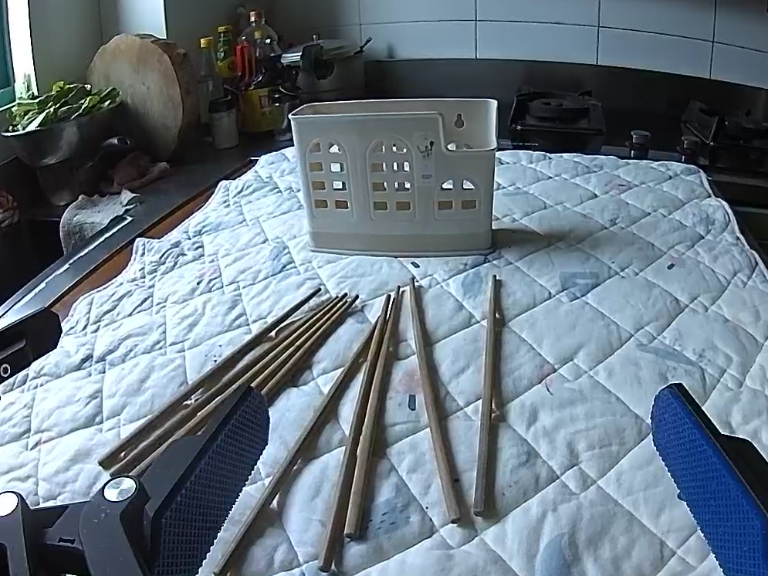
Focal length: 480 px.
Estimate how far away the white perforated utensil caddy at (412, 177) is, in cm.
46.3
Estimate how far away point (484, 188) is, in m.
0.443
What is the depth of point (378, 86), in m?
1.264
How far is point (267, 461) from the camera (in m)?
0.253
